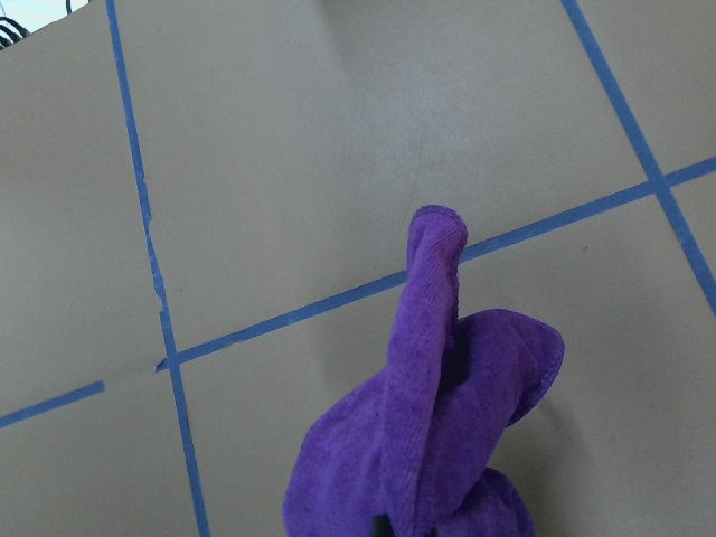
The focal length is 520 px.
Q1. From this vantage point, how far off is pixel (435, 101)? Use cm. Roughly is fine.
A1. Estimated at 42 cm.

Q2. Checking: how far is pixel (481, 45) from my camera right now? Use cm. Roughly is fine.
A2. Close to 42 cm.

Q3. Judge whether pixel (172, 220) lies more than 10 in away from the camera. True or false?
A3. True

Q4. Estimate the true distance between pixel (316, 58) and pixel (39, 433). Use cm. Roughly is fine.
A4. Close to 42 cm.

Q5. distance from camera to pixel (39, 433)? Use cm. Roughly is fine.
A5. 47 cm from the camera.

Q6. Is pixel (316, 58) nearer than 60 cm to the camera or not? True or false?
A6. True

